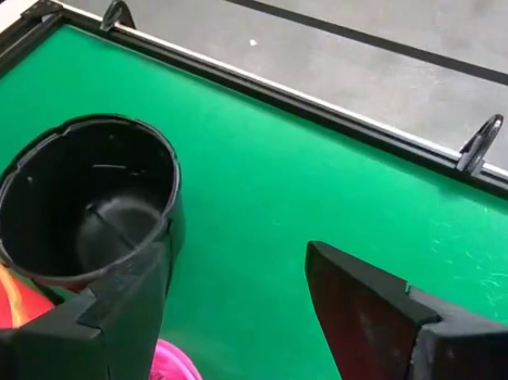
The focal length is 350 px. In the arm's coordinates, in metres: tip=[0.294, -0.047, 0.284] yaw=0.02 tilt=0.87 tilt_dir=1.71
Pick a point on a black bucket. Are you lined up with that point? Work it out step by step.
Black bucket: at (89, 206)
Going straight down, the gripper lands at: (258, 350)
Offset right in the image ≈ -0.200 m
Offset up in the image ≈ 0.166 m
Image right, in the arm's axes = (cos(yaw), sin(yaw)) = (cos(0.02), sin(0.02)) = (1.000, 0.020)
Image up, in the arm's axes = (-sin(yaw), cos(yaw)) = (-0.020, 1.000)
Move = offset right × image right + offset up × image up = -0.200 × (1.000, 0.020) + 0.166 × (-0.020, 1.000) = (-0.203, 0.162) m
New position = tip + move = (0.294, -0.047) + (-0.203, 0.162) = (0.091, 0.115) m
Distance to move = √((-0.203)² + 0.162²) = 0.260 m
Lined up (within 0.02 m)? 0.260 ≥ 0.02, so no
